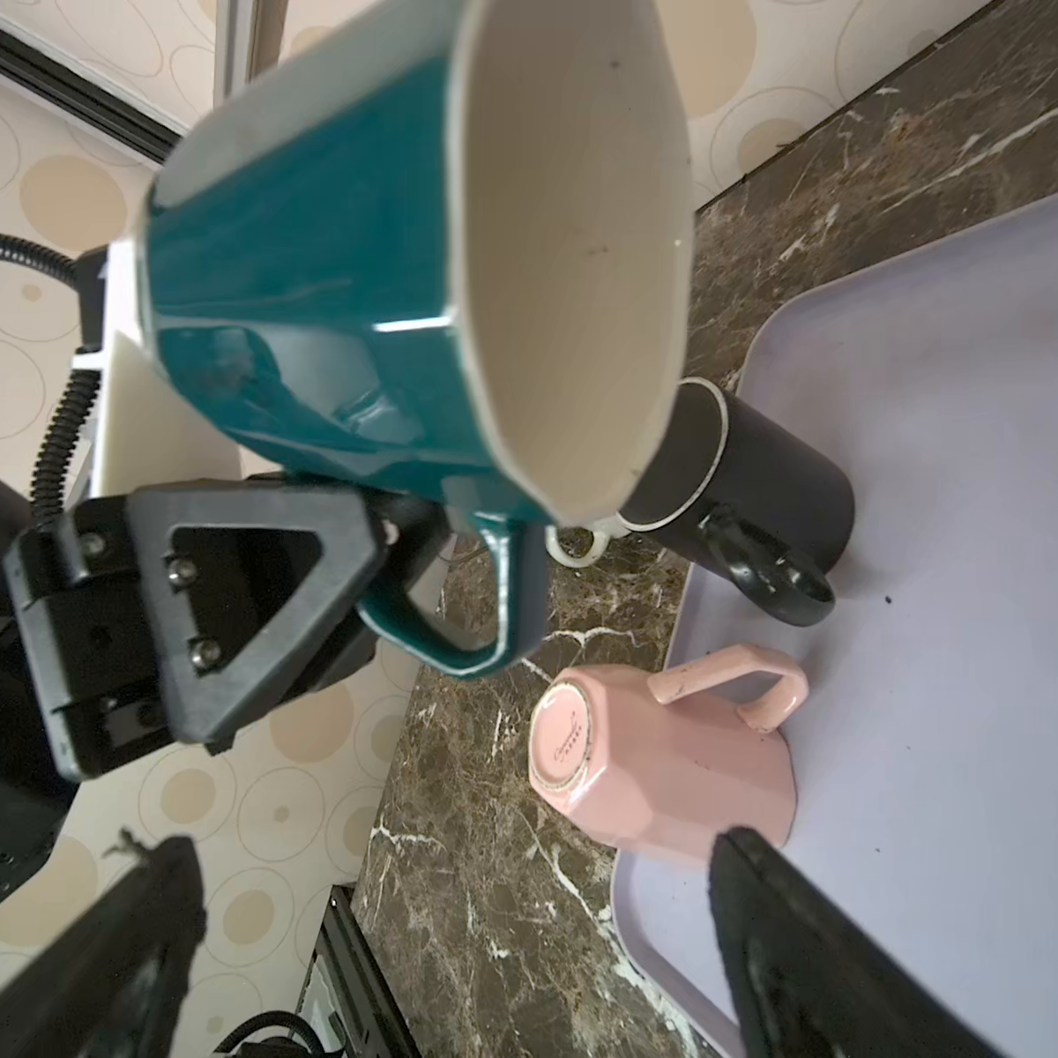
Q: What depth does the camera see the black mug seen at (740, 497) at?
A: 27.6 cm
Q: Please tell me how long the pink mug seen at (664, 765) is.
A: 12.6 cm
